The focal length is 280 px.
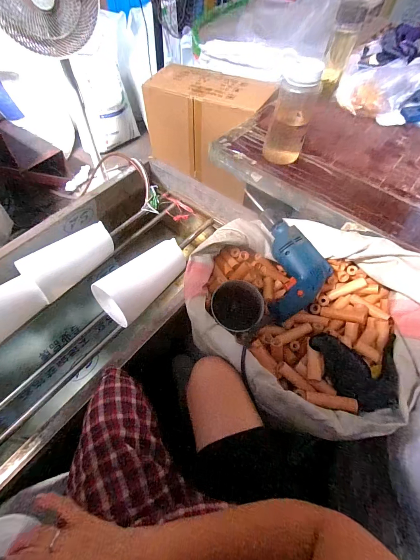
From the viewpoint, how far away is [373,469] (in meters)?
0.660

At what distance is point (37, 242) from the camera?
0.713 meters

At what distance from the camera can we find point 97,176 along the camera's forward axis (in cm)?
135.6

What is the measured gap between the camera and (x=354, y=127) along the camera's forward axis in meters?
0.820

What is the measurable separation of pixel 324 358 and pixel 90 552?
17.51 inches

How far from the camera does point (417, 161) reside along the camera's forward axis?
764mm

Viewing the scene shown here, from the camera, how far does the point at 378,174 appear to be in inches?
28.90

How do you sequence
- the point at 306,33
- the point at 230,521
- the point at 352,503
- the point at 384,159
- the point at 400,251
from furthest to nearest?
1. the point at 306,33
2. the point at 384,159
3. the point at 352,503
4. the point at 400,251
5. the point at 230,521

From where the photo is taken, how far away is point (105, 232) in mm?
719

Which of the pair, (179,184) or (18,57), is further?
(18,57)

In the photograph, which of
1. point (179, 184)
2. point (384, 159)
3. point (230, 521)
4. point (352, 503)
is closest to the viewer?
point (230, 521)

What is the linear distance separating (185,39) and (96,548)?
2.073 m

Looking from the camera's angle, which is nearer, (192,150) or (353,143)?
(353,143)

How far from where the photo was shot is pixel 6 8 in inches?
32.55

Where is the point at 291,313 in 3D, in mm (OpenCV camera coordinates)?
(162, 68, 579)

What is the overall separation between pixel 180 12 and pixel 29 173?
948 mm

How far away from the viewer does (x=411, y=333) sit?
537 mm

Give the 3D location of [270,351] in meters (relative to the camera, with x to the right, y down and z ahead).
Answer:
(0.113, 0.137, 0.538)

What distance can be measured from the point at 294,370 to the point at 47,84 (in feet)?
5.832

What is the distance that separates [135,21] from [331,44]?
1403 millimetres

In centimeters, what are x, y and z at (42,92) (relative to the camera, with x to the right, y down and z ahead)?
(-88.7, -98.5, 137.9)

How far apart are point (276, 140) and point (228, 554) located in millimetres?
771

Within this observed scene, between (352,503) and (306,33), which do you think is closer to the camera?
(352,503)
